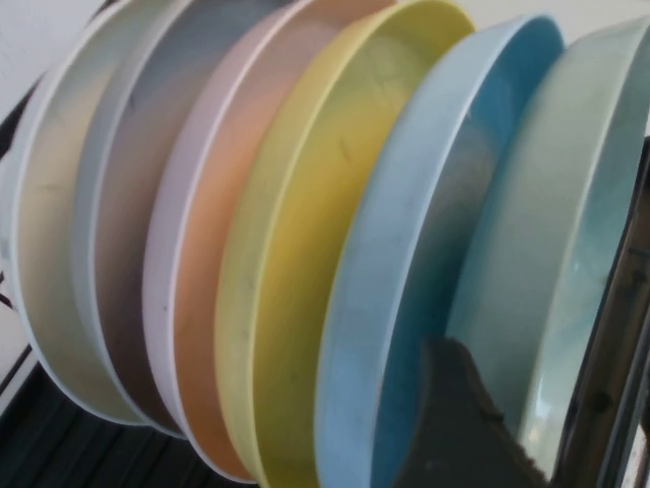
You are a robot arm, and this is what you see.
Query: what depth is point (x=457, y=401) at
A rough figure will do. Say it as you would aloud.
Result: Three inches.
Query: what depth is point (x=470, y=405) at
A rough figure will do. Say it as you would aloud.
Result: Three inches.
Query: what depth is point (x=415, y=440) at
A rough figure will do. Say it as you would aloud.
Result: Three inches.
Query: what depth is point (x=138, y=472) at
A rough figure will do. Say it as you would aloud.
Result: Thirteen inches.
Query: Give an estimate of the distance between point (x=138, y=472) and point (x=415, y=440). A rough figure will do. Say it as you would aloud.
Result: Twelve inches.
